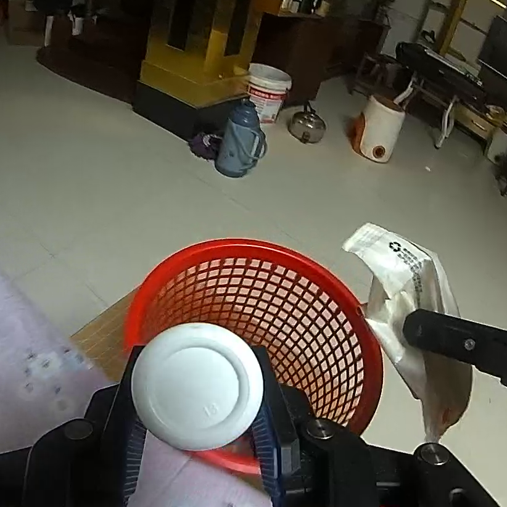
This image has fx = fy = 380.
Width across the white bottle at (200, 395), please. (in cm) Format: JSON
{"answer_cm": 2.8}
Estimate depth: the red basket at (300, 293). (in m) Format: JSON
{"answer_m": 0.360}
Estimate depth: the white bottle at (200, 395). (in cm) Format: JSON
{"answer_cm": 7.9}
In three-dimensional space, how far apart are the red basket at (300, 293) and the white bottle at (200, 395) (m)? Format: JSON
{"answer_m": 0.298}
